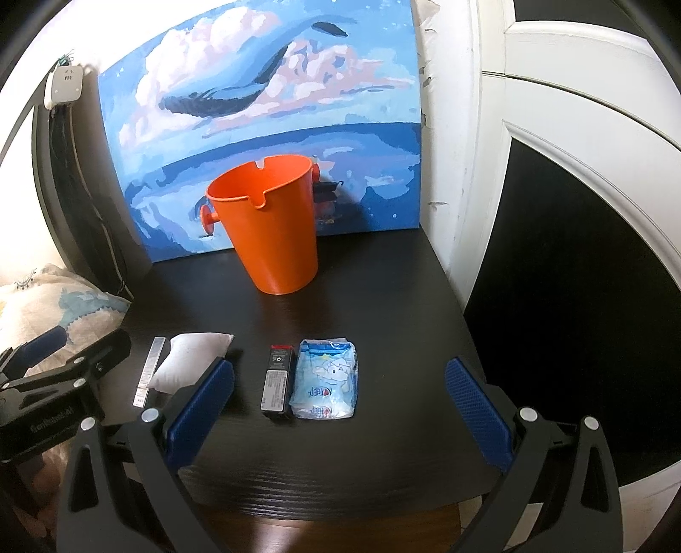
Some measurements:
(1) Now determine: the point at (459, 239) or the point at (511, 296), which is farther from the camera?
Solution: The point at (459, 239).
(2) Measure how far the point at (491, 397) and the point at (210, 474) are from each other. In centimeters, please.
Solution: 23.9 centimetres.
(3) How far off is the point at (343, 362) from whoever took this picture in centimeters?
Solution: 23.8 centimetres.
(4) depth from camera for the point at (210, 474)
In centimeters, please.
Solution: 17.3 centimetres.
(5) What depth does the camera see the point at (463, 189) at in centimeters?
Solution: 39.7 centimetres.
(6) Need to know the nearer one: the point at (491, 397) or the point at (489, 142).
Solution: The point at (491, 397).
